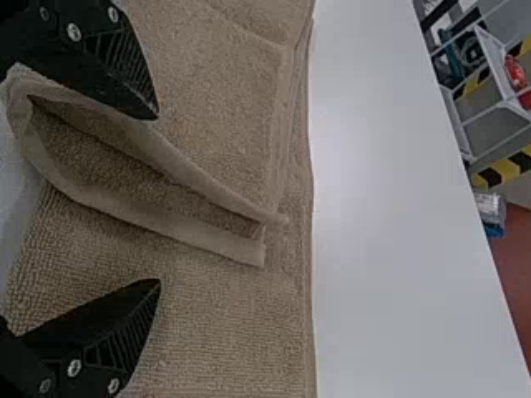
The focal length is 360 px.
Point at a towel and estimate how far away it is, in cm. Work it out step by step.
Pixel: (183, 173)
Edges: (7, 99), (289, 133)
Apparent size = √((289 - 7)² + (133 - 99)²) = 284 px
Real size ≈ 17.7 cm
Depth = focal length × real size / apparent size = 360 × 17.7 / 284 = 22.4 cm
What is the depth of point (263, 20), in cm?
33.2
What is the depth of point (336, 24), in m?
0.44
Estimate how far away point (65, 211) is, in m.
0.18
